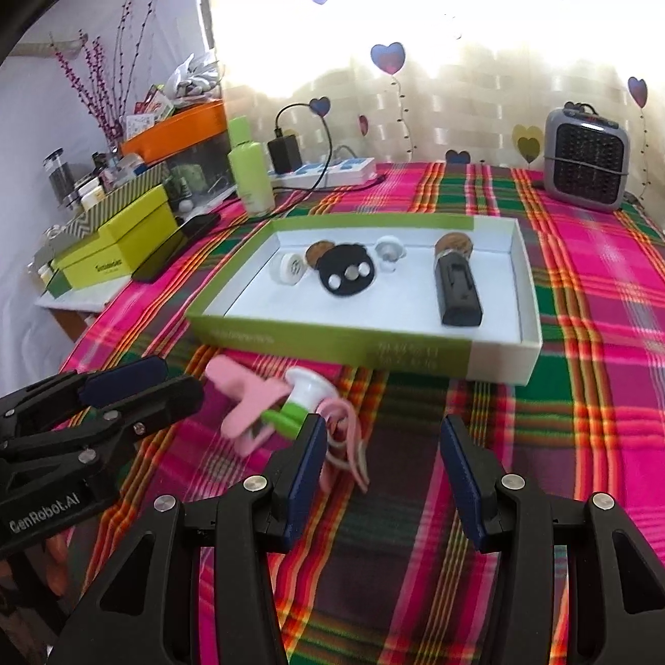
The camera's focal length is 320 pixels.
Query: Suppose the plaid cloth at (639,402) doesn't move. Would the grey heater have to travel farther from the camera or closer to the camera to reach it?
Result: Closer.
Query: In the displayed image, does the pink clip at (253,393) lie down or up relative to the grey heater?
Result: Down.
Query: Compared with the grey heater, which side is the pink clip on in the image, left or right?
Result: Left.
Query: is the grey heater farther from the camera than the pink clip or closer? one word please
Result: Farther.
